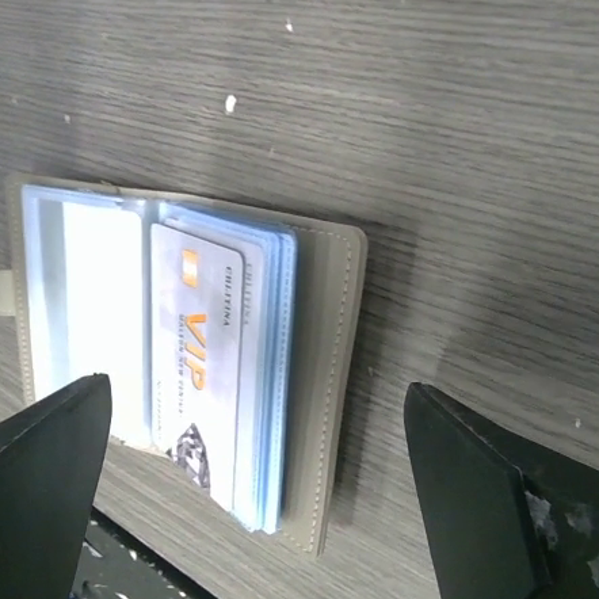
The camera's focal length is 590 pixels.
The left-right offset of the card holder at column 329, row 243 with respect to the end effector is 0.02m to the right.
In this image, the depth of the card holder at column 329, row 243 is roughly 0.17m.
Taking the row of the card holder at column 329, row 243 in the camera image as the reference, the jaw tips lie below it.
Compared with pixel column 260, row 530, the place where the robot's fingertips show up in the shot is higher.
